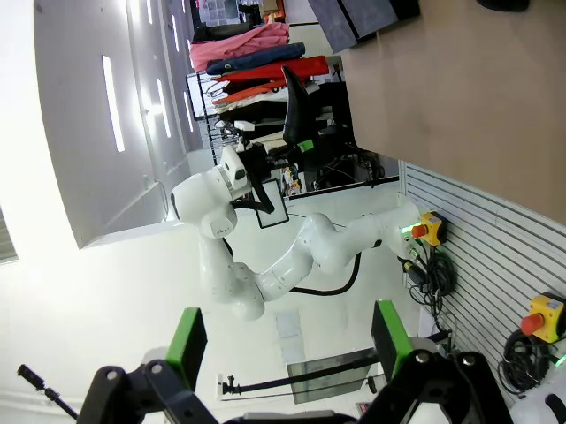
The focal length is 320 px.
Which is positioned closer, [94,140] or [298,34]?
[298,34]

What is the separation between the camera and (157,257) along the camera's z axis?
1727 mm

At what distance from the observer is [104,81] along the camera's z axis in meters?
2.64

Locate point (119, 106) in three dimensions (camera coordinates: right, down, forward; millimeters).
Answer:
(-1752, -1186, 3006)

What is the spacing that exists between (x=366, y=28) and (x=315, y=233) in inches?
24.52

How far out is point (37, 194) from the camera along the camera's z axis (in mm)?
1585

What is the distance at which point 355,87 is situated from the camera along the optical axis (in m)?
1.01

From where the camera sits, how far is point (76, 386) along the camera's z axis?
1.85 m

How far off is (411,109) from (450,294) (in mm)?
610

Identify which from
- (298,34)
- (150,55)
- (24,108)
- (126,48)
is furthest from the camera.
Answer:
(150,55)

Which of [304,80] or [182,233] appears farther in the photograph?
[304,80]

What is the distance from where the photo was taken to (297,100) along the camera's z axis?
0.72 m

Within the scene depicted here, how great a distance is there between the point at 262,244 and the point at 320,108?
1.12 metres

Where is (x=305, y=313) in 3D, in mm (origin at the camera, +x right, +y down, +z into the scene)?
(160, 674, 2162)

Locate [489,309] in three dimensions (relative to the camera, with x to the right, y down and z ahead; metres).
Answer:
(0.565, 0.255, 0.723)

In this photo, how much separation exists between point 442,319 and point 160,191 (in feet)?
12.48

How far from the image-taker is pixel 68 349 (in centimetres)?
177.0

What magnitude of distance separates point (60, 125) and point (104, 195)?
2.538 feet

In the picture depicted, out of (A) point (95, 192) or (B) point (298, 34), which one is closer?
(B) point (298, 34)

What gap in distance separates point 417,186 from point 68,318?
7.082 ft

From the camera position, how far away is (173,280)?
1774 mm

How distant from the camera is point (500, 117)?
1.383 feet

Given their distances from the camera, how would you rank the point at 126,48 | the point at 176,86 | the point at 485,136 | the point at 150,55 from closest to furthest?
1. the point at 485,136
2. the point at 126,48
3. the point at 150,55
4. the point at 176,86
